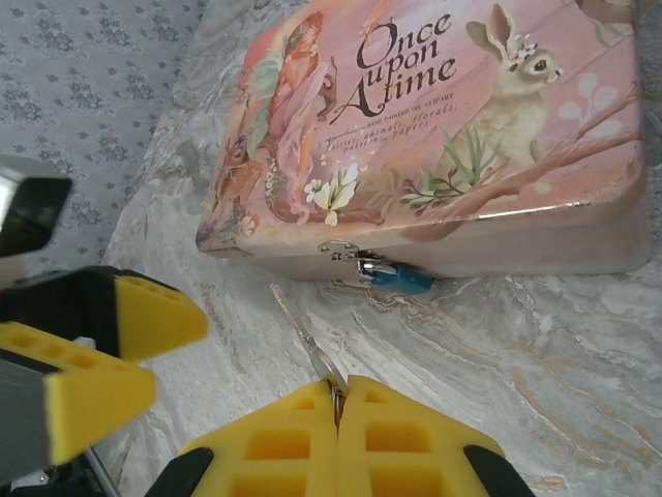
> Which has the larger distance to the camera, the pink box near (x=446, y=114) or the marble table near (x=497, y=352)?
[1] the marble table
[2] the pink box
[1]
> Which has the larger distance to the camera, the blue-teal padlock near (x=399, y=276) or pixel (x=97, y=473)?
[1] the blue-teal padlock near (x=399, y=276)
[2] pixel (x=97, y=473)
[2]
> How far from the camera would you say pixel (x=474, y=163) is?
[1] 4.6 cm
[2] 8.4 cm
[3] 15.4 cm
[3]
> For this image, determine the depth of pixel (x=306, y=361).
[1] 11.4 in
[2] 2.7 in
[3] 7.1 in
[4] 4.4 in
[1]
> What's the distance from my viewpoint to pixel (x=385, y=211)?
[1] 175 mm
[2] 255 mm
[1]
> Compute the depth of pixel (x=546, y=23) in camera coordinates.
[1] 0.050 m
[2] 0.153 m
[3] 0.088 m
[2]
